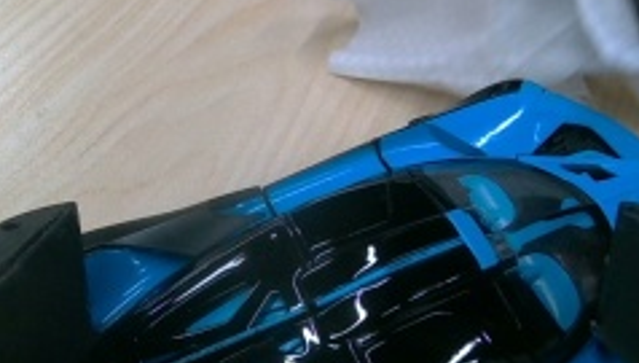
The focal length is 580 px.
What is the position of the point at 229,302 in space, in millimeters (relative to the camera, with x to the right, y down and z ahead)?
(-14, 19, 92)

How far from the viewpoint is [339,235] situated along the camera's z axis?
9.9 cm

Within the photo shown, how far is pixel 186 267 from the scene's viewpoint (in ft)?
0.318

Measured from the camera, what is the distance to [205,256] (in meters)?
0.098

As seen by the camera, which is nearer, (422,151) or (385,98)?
(422,151)

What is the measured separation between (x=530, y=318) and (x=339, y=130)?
74 millimetres

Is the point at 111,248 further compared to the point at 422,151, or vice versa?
the point at 422,151

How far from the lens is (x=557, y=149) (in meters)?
0.119

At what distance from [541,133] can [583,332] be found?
0.153 feet

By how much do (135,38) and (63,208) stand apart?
9.9 cm

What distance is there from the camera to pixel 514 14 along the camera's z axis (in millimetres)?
141

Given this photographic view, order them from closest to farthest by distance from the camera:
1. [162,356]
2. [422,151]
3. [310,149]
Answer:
[162,356] < [422,151] < [310,149]

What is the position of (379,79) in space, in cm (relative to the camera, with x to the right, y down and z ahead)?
(1.6, -2.8, 16.2)

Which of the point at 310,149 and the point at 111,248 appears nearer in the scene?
the point at 111,248

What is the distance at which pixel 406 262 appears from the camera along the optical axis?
3.72 inches

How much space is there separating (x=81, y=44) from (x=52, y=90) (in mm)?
18

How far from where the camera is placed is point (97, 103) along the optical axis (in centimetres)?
15.4

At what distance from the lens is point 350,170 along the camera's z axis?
0.375 feet

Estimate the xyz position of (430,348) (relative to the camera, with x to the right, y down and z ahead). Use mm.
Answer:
(17, 26, 90)

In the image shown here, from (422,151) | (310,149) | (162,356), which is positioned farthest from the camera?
(310,149)

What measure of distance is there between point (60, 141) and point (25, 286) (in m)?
0.087

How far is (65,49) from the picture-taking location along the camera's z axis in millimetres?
164
